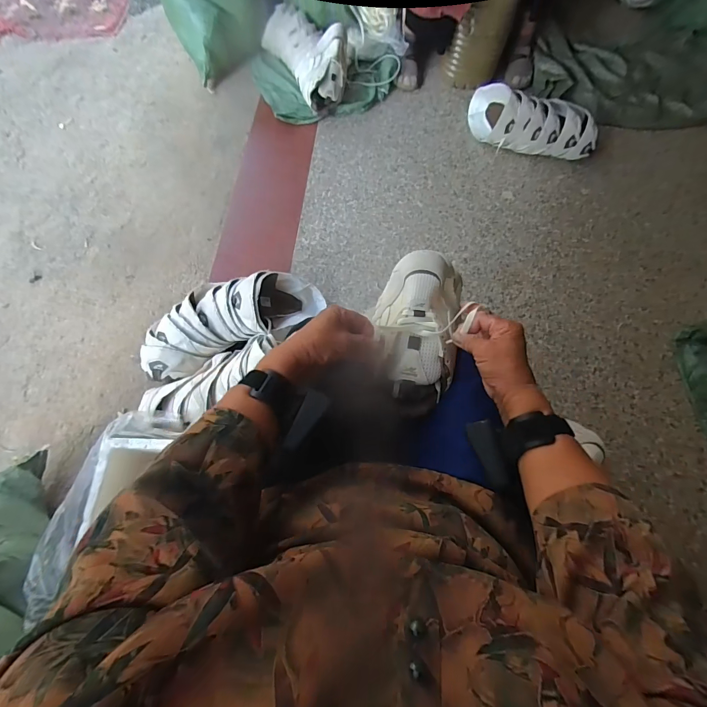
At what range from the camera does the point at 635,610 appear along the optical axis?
241 mm

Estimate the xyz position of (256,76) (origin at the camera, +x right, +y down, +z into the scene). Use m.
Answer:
(-0.344, -0.986, 1.276)

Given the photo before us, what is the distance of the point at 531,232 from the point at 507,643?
3.671 feet

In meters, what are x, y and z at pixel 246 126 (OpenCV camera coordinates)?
(-0.355, -0.762, 1.204)

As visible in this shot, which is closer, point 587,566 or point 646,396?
point 587,566

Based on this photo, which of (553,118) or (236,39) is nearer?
(553,118)

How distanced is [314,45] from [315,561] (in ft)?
4.712

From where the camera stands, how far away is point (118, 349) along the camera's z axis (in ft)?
3.221

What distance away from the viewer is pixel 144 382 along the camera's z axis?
3.047 ft

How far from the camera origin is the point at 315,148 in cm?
117.4

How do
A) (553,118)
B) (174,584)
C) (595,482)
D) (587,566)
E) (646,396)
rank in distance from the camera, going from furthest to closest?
1. (553,118)
2. (646,396)
3. (595,482)
4. (587,566)
5. (174,584)

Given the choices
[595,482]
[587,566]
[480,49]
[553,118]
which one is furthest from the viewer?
[480,49]

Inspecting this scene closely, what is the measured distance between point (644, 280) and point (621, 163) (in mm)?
444

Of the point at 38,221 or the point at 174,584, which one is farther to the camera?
the point at 38,221

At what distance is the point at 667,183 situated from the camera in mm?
1141

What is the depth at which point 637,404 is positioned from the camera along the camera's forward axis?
2.959 ft

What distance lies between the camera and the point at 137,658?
0.165m

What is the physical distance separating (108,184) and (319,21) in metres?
0.907

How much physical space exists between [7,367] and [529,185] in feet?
5.213

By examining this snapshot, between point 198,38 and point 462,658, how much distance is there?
1.748 meters

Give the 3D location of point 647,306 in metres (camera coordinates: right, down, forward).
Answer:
(0.822, -0.133, 1.002)

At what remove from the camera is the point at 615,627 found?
0.237 m

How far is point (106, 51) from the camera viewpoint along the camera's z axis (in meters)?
1.507
